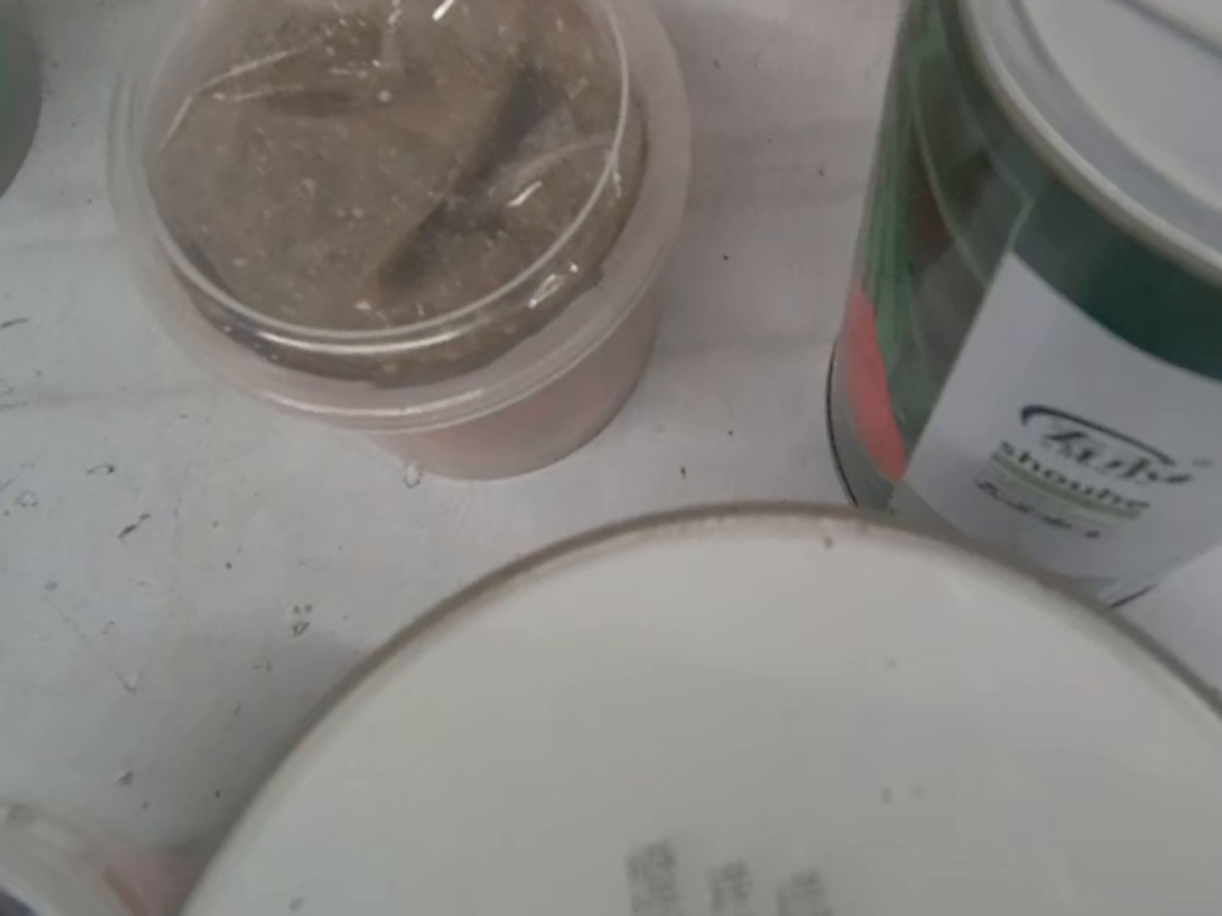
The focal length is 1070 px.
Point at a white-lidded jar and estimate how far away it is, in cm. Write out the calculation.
Pixel: (398, 143)
Opposite edges: (143, 40), (666, 262)
Size in the image = sqrt((666 - 143)^2 + (262 - 40)^2) = 568 px
Actual size ≈ 8.2 cm
Distance from the camera = focal length * actual size / size in the image = 1070 * 8.2 / 568 = 15.4 cm
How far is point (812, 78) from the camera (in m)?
0.225
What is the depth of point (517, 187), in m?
0.149
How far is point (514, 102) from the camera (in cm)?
15.3
